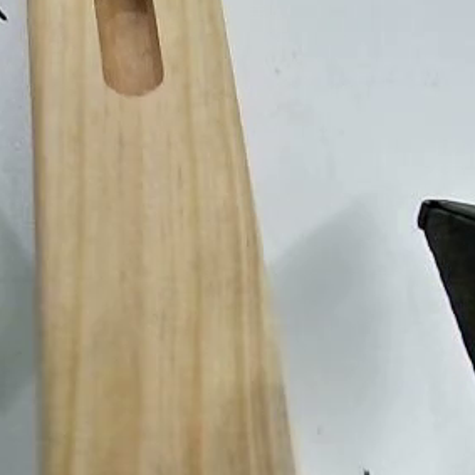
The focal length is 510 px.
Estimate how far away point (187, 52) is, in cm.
9.6
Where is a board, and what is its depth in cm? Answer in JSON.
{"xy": [167, 437], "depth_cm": 7.7}
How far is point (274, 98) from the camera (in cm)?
12.5
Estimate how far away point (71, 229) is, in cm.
8.6
